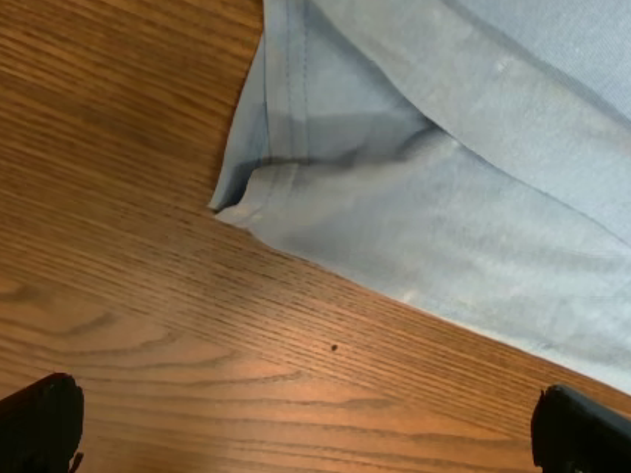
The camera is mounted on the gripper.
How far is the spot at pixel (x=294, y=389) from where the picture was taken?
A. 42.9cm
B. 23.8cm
B
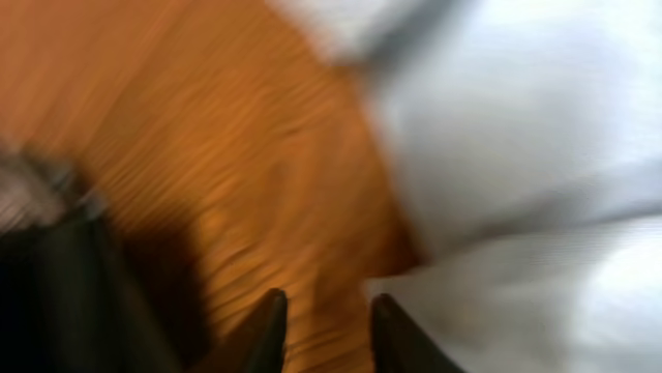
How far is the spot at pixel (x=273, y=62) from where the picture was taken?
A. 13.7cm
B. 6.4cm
A
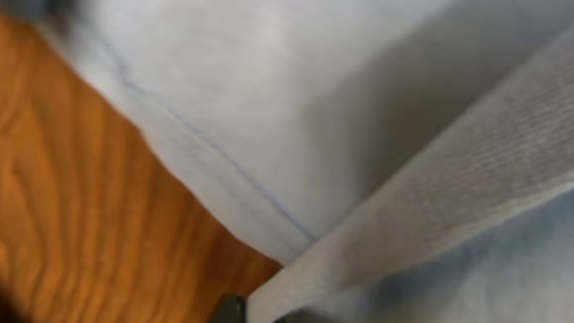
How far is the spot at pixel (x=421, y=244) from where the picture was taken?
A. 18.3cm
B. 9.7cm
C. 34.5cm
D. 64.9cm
B
